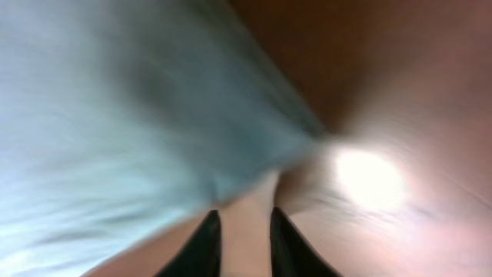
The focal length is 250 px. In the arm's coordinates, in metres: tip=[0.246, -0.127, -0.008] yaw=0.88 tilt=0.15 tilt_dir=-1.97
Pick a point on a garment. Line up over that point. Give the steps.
Garment: at (154, 112)
Where the gripper would land: (245, 216)
Gap right in the image ≈ -0.032 m
Gap up in the image ≈ 0.044 m
Image right, in the arm's axes = (cos(yaw), sin(yaw)) = (cos(0.88), sin(0.88)) = (0.637, 0.771)
Image up, in the arm's axes = (-sin(yaw), cos(yaw)) = (-0.771, 0.637)
Move = gap right × image right + gap up × image up = -0.032 × (0.637, 0.771) + 0.044 × (-0.771, 0.637) = (-0.054, 0.003) m
Goal = tip + move = (0.246, -0.127) + (-0.054, 0.003) = (0.192, -0.124) m
Distance to move = √((-0.054)² + 0.003²) = 0.054 m
Lined up before moving (within 0.02 m)? 0.054 ≥ 0.02, so no
